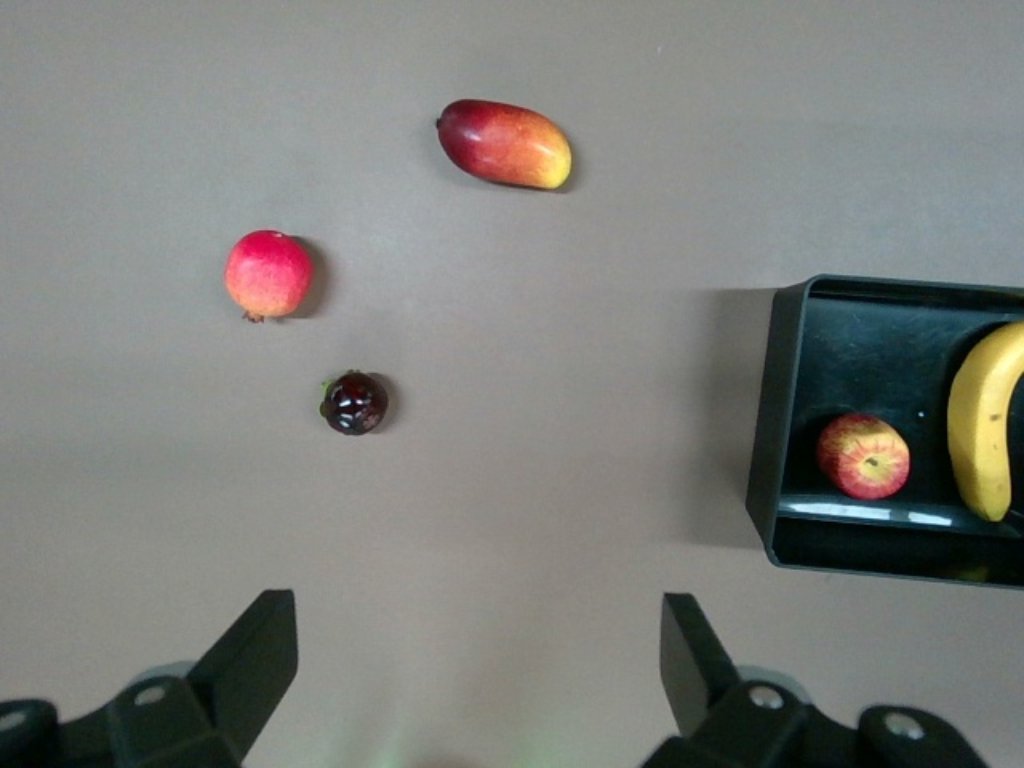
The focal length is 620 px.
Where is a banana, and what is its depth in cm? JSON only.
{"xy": [986, 420], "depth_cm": 53.9}
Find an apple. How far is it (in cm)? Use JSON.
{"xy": [864, 455], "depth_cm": 52.8}
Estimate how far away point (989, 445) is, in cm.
54.4
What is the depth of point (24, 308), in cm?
63.7
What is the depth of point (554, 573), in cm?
63.9
